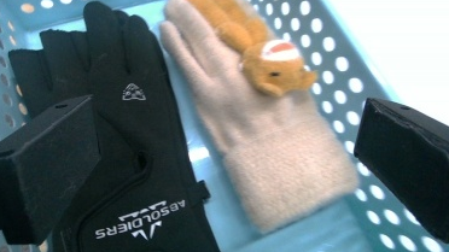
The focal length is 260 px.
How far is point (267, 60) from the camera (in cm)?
15.9
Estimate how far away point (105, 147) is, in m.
0.156
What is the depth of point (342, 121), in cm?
17.1
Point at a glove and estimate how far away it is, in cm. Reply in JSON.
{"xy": [289, 164], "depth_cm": 15.9}
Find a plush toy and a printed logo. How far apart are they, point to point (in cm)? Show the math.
Plush toy: at (275, 72), depth: about 15.8 cm
Printed logo: at (140, 222), depth: about 14.2 cm
Offset in the image plane: about 11.4 cm
Depth offset = 15.8 - 14.2 = 1.6 cm
Total distance = sqrt(offset in the image plane^2 + depth offset^2) = sqrt(11.4^2 + 1.6^2) = 11.5 cm
